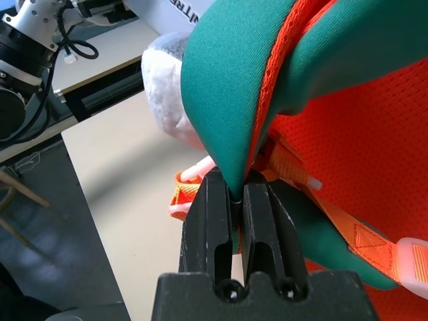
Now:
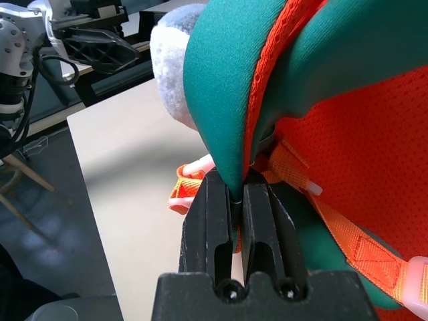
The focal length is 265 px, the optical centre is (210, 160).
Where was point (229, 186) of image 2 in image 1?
[230, 185]
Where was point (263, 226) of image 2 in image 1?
on the gripper
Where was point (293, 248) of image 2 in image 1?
on the gripper
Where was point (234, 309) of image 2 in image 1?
on the gripper
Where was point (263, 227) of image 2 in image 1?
on the gripper
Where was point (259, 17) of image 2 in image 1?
moved
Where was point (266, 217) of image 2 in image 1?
on the gripper
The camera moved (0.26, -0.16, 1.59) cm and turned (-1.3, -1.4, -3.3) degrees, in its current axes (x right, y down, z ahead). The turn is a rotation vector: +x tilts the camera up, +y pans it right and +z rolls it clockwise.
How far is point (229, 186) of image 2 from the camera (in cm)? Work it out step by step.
Match in image 1: (230, 185)
Lens distortion: small
Without the rotation = (230, 185) rotated by (1.3, 1.4, 3.3) degrees = (235, 180)
Disparity in x = 235 - 229 = 6 px, too small to triangulate
Estimated depth ~ 10.3 cm
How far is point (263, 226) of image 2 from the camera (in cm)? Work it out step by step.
Match in image 1: it moves with the camera, so can't triangulate
Estimated depth ~ 8.5 cm
